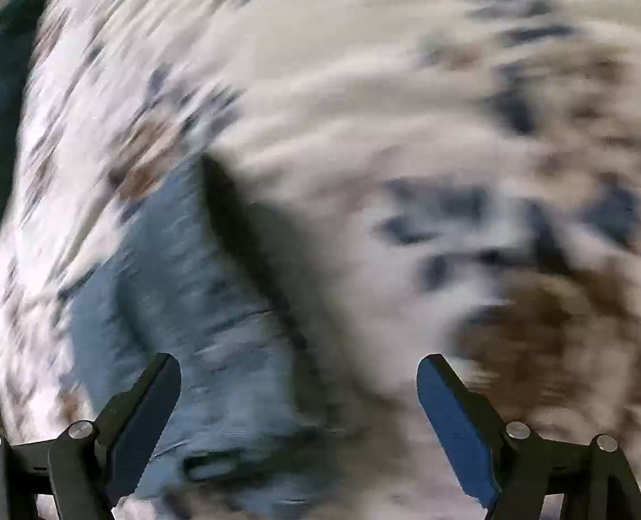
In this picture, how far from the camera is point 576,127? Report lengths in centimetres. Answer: 15.0
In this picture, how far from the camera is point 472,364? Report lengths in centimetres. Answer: 17.7
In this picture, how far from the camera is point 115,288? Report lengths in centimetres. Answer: 19.6
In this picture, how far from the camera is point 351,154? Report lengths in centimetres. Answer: 21.0
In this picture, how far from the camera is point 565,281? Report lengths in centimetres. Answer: 15.5
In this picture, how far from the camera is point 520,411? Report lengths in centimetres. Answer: 16.2
